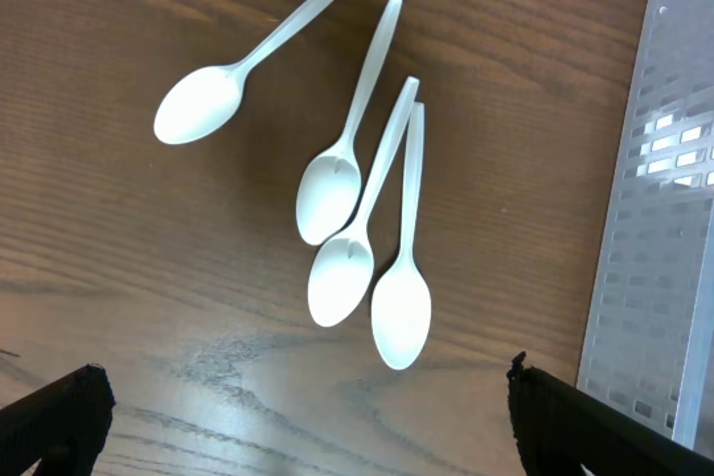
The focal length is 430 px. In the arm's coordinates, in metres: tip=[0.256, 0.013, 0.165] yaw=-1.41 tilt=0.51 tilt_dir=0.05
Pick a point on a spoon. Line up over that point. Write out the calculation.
Spoon: at (343, 269)
Where the gripper would land: (286, 305)
Gap right in the image ≈ 0.035 m
Gap up in the image ≈ 0.024 m
Image right, in the arm's axes = (cos(yaw), sin(yaw)) = (cos(-1.41), sin(-1.41)) = (0.160, -0.987)
Image up, in the arm's axes = (-sin(yaw), cos(yaw)) = (0.987, 0.160)
Move = gap right × image right + gap up × image up = 0.035 × (0.160, -0.987) + 0.024 × (0.987, 0.160) = (0.029, -0.031) m
New position = tip + move = (0.256, 0.013) + (0.029, -0.031) = (0.285, -0.018) m
Length of the move = √(0.029² + (-0.031)²) = 0.042 m
Lined up before the move (within 0.02 m)? 0.042 ≥ 0.02, so no
